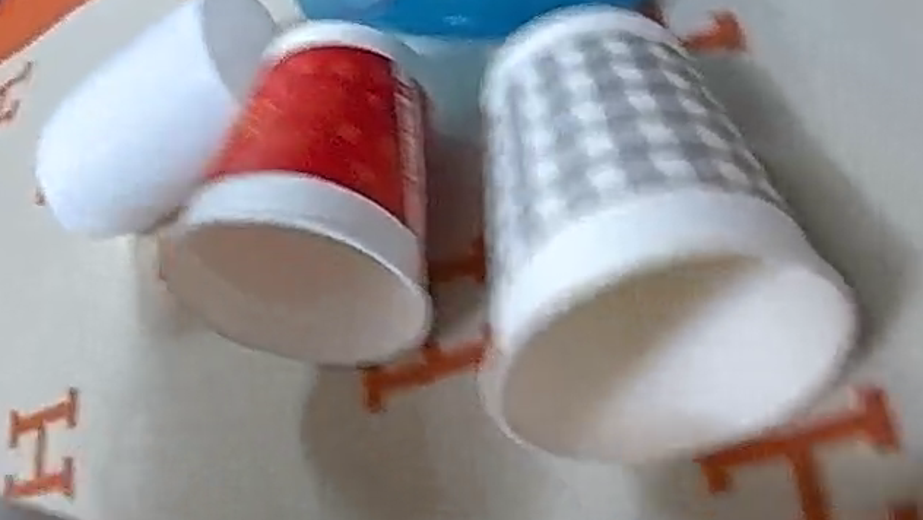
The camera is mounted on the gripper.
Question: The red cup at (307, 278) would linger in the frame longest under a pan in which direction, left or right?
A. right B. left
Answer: B.

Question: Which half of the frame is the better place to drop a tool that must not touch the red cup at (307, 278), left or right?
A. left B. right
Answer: B.

